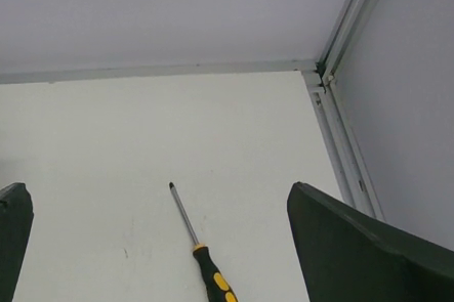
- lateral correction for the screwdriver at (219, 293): 58 mm right
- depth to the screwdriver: 492 mm
